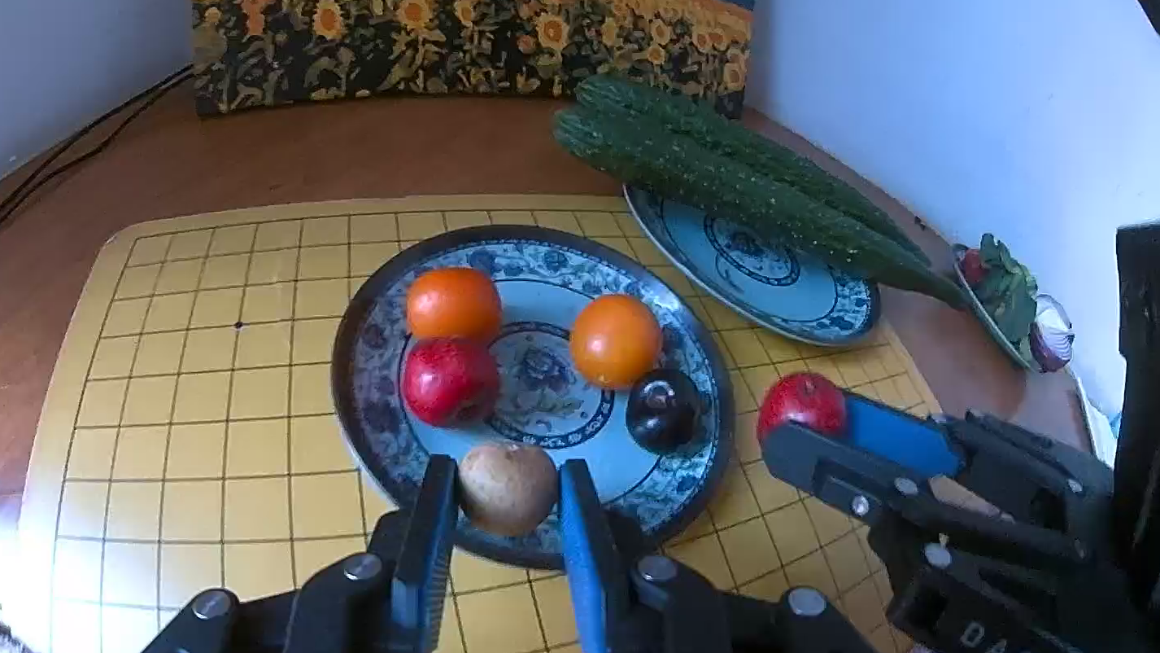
Input: Looking at the red fruit at (448, 380), how wide is it, in mm? Return JSON.
Output: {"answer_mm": 31}
Input: So which is further, the blue-patterned plate at (787, 292) or the red fruit at (448, 380)? Return JSON.
Output: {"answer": "blue-patterned plate"}
Input: Estimate the camera's range to the blue patterned fruit plate at (547, 274). Use mm. Return JSON.
Output: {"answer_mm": 223}
